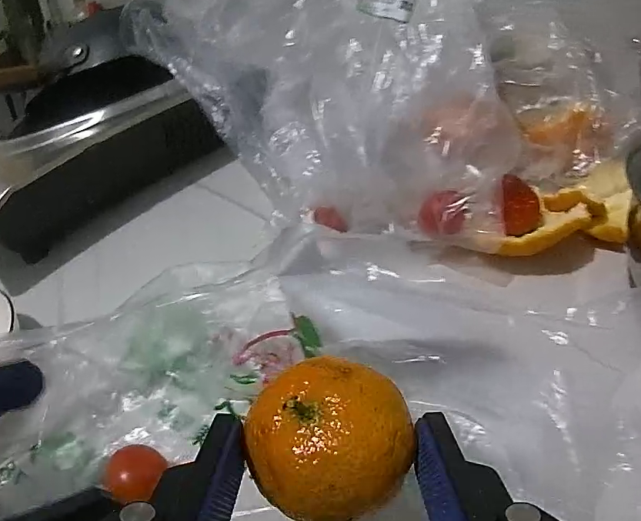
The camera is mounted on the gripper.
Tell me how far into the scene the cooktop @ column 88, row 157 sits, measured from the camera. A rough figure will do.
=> Roughly 34 cm from the viewpoint.
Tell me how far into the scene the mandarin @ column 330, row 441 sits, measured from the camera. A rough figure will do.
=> Roughly 10 cm from the viewpoint.
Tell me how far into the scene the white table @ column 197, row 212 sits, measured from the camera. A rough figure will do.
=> Roughly 37 cm from the viewpoint.
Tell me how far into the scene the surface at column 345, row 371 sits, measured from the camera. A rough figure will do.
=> Roughly 11 cm from the viewpoint.
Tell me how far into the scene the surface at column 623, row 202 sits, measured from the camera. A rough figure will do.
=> Roughly 25 cm from the viewpoint.
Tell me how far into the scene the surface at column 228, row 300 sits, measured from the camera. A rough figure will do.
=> Roughly 21 cm from the viewpoint.
